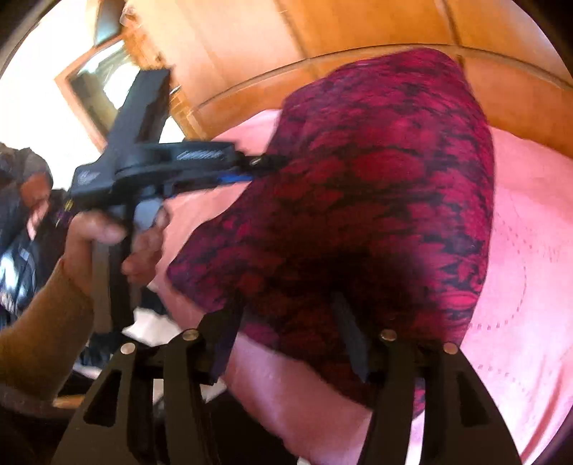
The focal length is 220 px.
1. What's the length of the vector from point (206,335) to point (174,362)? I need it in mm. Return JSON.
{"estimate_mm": 21}
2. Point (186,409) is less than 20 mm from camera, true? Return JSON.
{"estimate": false}
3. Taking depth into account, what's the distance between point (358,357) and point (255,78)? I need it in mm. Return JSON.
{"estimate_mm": 840}
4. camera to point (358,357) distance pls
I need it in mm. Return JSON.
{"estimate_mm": 78}
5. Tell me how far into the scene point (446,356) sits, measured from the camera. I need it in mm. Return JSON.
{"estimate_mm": 58}
